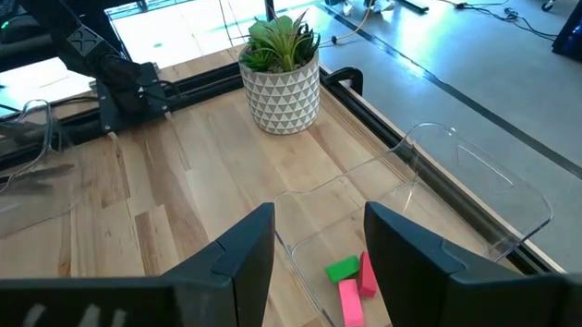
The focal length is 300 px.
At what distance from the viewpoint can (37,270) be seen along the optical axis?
1.320ft

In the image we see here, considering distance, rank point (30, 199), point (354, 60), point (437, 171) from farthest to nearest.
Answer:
1. point (354, 60)
2. point (30, 199)
3. point (437, 171)

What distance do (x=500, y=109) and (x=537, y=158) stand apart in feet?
1.498

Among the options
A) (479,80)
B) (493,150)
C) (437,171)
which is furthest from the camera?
(479,80)

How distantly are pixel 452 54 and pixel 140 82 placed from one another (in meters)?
2.593

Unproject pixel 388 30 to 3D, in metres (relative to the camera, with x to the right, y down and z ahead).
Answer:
(0.935, -1.280, 2.852)

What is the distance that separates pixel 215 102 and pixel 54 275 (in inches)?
15.79

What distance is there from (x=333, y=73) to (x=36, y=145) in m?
0.582

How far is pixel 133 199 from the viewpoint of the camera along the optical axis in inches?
18.72

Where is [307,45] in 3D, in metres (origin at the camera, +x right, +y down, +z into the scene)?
(0.026, -0.189, 0.479)

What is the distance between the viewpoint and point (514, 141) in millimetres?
1764

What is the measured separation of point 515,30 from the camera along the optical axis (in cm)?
265.8

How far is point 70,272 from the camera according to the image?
39.7 cm

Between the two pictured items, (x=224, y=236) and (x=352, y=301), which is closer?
(x=224, y=236)

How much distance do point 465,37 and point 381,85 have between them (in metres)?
1.108

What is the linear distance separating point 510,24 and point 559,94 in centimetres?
110.6

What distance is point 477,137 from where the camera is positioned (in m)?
1.806

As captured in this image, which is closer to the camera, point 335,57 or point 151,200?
point 151,200

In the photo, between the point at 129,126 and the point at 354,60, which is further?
the point at 354,60

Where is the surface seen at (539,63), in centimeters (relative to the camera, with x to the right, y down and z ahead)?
(194.3, -78.3, 229.4)

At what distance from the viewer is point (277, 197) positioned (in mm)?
463

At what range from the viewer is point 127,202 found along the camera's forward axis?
471 mm

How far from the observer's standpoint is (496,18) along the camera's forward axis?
2860mm
